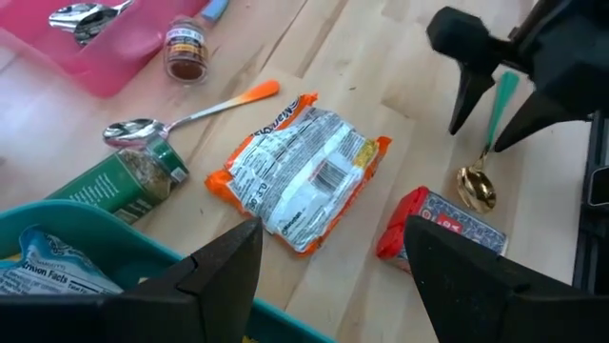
How far must the jaws travel forward to reach the level of the orange food packet located at column 304, row 171? Tell me briefly.
About 14.5 centimeters.
Should the jaws be shifted right to match up with the orange food packet located at column 304, row 171? Yes or no?
No.
